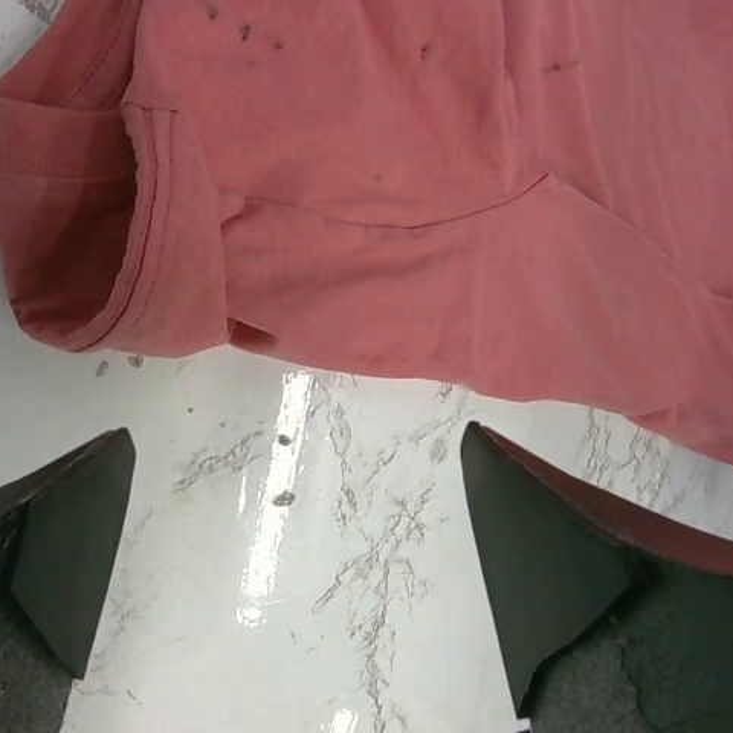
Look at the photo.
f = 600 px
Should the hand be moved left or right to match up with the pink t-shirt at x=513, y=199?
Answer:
right
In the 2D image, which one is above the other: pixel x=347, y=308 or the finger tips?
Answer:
pixel x=347, y=308
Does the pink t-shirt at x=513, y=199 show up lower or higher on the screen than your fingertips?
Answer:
higher
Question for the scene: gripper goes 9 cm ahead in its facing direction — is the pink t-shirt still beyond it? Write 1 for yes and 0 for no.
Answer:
1
